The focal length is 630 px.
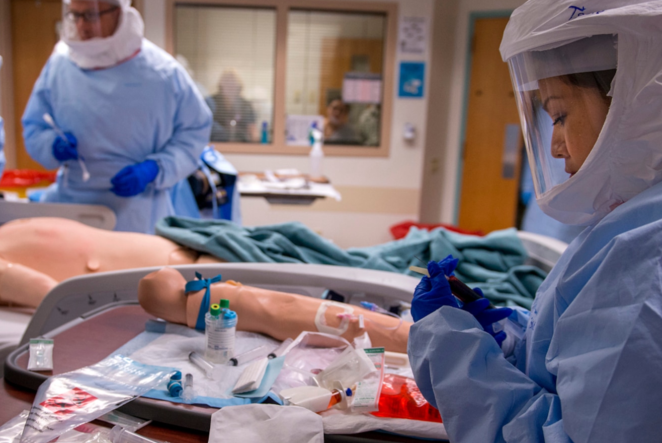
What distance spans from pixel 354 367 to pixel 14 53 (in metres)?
5.06

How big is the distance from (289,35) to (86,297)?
13.9 feet

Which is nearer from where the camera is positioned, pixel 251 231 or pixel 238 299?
pixel 238 299

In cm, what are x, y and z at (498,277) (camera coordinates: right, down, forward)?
(56, 19, 218)

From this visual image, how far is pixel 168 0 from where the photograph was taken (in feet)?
17.2

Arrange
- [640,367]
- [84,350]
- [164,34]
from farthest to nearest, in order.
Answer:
1. [164,34]
2. [84,350]
3. [640,367]

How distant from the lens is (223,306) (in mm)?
1369

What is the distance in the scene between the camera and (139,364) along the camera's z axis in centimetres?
126

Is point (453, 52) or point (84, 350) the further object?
point (453, 52)

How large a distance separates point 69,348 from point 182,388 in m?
0.37

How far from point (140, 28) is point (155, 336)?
1936 mm

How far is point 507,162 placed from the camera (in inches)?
232

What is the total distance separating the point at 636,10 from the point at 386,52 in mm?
5002

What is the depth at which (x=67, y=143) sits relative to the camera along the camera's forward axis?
2.88 meters

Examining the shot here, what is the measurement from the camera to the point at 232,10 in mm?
5474

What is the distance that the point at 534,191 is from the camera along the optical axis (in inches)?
43.3

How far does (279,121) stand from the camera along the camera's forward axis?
18.5 feet

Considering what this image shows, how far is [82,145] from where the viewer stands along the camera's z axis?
9.70 feet

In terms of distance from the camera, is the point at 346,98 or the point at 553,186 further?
the point at 346,98

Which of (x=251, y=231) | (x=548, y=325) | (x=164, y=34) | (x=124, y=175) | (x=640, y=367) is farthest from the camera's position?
(x=164, y=34)

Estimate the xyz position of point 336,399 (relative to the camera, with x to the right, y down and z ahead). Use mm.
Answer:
(10, 328, 1154)

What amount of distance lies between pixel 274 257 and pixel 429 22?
4.06 metres

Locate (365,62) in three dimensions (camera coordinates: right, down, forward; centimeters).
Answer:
(30, -142, 579)
